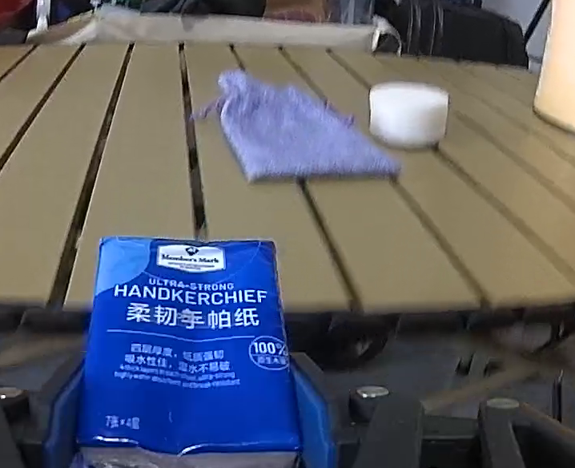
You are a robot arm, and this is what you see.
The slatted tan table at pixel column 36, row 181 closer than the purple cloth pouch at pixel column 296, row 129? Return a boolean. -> True
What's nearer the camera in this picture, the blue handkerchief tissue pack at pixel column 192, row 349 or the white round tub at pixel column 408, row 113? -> The blue handkerchief tissue pack
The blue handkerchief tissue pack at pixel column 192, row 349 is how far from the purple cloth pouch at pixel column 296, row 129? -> 27.9 cm
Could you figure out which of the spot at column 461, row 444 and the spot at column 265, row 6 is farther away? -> The spot at column 265, row 6
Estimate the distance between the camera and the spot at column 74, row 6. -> 76.9 cm
